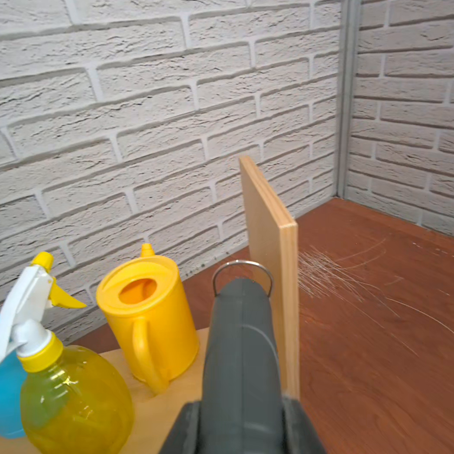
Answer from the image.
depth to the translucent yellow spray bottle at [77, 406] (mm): 262
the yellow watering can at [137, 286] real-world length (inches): 5.6
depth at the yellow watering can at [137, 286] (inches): 13.3
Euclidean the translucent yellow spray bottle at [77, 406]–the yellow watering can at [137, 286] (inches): 4.8
